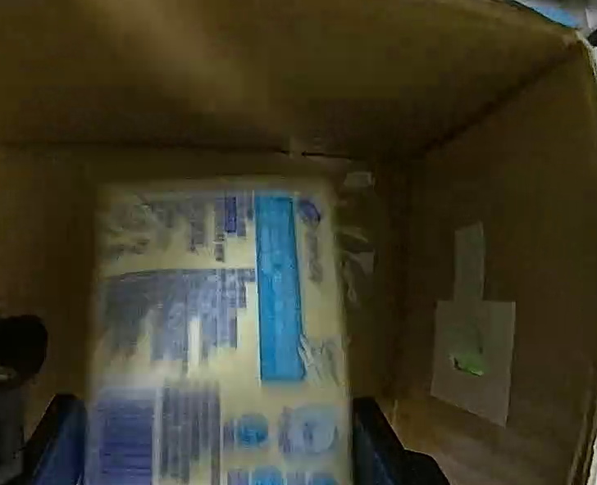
Input: Estimate the distance between the camera and pixel (x=207, y=330). Give it in centimeters. Round it. Format: JSON
Output: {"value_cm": 11}
Input: Could you check which is nearer to the camera, pixel (x=549, y=169) or pixel (x=21, y=127)? Format: JSON
Output: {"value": "pixel (x=549, y=169)"}
Input: Depth-wise, pixel (x=395, y=260) or pixel (x=241, y=120): which comes first? Format: JSON
Output: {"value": "pixel (x=241, y=120)"}
Input: From where this photo was taken, how far away is pixel (x=489, y=188) in centimeters? Round it. Format: JSON
Output: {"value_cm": 13}
Input: What's the z-distance of pixel (x=181, y=76) from the camera in centimeters? Round it. Format: JSON
Output: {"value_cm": 12}
Input: How distant is pixel (x=549, y=169) from pixel (x=395, y=260) in centimeters? Round it. Format: JSON
Output: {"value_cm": 8}
